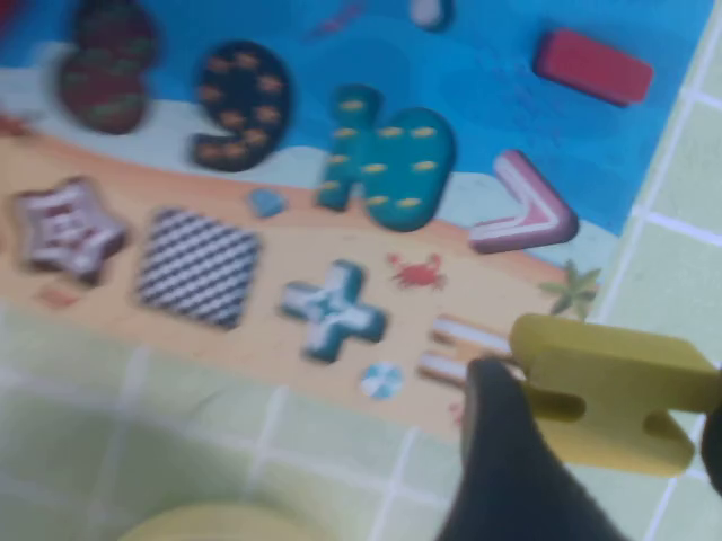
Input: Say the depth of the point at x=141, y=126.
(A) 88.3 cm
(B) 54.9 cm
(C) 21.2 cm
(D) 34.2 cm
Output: C
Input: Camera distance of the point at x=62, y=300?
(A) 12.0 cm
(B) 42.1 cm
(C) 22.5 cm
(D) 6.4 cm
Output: C
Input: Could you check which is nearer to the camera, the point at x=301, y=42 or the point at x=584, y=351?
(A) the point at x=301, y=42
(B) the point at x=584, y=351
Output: B
